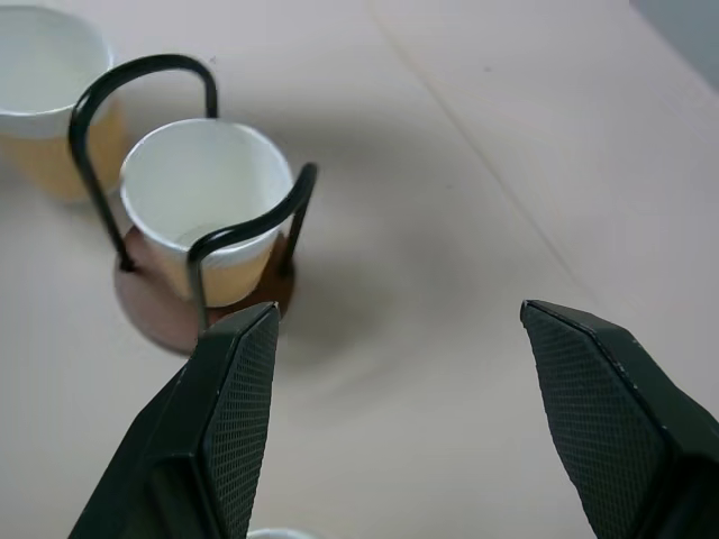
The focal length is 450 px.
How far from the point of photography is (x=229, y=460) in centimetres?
6.7

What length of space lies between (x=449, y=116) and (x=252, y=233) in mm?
283

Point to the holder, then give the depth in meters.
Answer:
(135, 72), 0.178 meters

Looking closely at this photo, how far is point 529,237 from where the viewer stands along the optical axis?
0.35 metres

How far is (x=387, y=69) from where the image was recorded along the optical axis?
391mm

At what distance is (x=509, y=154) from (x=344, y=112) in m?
0.15

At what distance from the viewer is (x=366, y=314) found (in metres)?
0.29

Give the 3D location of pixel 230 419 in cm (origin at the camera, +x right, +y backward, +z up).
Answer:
(-1.9, -6.8, -2.3)

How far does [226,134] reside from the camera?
214 mm

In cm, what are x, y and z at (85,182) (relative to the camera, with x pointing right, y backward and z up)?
(-11.3, -18.6, 3.6)

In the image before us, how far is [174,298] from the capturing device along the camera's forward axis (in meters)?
0.26

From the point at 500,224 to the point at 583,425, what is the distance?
292mm

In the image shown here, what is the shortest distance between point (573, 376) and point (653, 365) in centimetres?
1.4

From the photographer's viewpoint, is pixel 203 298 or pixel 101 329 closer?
pixel 203 298

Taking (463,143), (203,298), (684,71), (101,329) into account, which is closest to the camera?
(203,298)

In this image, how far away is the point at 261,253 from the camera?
213mm

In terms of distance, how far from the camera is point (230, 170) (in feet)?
0.77

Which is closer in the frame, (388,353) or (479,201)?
(388,353)
